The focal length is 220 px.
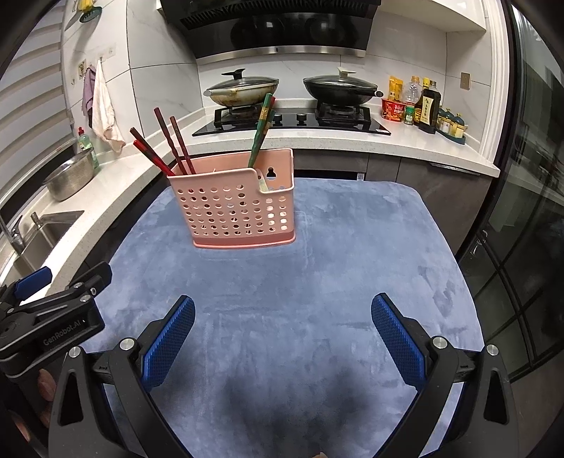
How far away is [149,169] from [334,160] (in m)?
0.589

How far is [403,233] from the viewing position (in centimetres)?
37.4

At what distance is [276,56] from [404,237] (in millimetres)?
1100

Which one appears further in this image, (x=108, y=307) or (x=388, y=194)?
(x=388, y=194)

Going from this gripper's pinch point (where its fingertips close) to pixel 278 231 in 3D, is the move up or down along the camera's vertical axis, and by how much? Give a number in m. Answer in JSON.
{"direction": "up", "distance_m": 0.045}

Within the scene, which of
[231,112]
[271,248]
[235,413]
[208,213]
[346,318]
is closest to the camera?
[235,413]

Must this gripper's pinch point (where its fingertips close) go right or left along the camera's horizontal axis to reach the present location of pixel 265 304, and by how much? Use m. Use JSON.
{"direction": "left", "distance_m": 0.025}

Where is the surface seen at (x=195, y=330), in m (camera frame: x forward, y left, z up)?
(0.260, 0.119, -0.128)

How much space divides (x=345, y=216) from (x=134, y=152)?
817 millimetres

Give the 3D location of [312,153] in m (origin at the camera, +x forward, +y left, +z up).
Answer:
(0.668, -0.093, 0.271)

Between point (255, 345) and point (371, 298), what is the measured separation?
171 mm

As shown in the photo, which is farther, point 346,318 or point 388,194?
point 388,194

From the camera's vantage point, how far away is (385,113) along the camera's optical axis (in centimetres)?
88.0

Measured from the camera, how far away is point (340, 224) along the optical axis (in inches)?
15.74

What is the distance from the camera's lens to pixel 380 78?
0.864m

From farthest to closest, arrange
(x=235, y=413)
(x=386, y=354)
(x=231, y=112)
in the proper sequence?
1. (x=231, y=112)
2. (x=386, y=354)
3. (x=235, y=413)

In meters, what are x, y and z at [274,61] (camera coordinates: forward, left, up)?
(0.879, 0.049, 0.924)

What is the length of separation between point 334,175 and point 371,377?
2.109ft

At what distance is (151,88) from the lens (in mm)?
605

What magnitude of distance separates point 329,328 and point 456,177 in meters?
0.803

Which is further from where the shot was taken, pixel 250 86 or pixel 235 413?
pixel 250 86

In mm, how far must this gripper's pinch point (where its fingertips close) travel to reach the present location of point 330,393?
166

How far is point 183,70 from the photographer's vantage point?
774 mm

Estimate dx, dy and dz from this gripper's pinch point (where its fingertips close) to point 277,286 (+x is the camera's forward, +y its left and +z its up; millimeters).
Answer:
(182, 10, -36)

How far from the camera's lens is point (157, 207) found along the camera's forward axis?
18.77 inches

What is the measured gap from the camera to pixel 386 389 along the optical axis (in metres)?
0.190

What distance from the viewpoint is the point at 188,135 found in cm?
77.5
